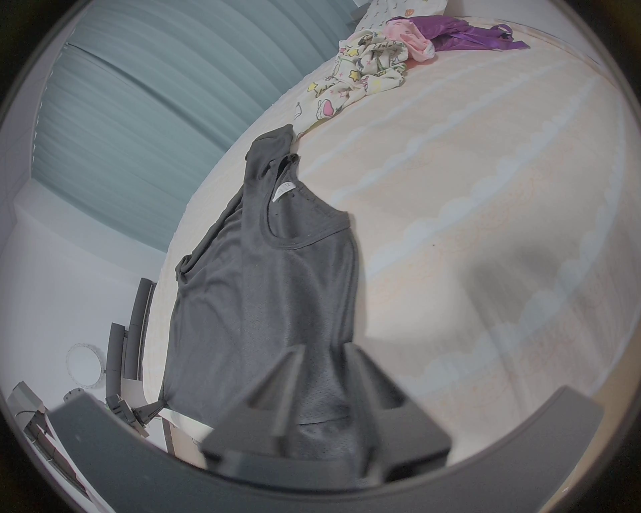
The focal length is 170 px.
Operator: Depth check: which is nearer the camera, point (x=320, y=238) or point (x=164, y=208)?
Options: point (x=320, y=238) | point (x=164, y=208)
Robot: point (x=320, y=238)
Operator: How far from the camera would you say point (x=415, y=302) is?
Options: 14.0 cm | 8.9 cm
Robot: 8.9 cm
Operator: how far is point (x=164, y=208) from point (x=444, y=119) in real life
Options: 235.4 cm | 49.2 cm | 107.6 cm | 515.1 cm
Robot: 235.4 cm
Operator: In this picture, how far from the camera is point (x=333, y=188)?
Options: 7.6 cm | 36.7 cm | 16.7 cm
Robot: 16.7 cm
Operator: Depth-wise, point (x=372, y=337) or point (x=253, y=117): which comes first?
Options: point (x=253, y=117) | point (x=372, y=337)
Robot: point (x=372, y=337)
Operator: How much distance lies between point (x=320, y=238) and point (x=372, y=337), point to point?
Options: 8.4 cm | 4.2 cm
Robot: 8.4 cm
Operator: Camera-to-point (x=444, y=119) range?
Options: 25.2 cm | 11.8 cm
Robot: 11.8 cm
